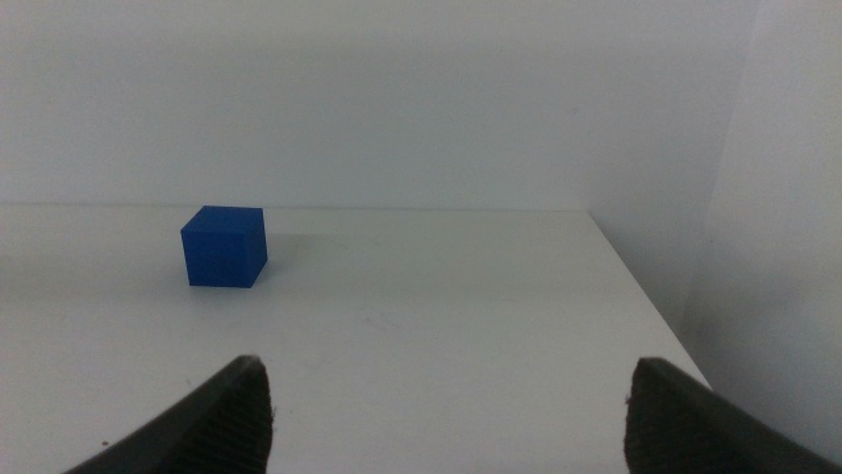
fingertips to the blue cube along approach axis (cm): 34.5
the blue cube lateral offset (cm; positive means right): -16.3
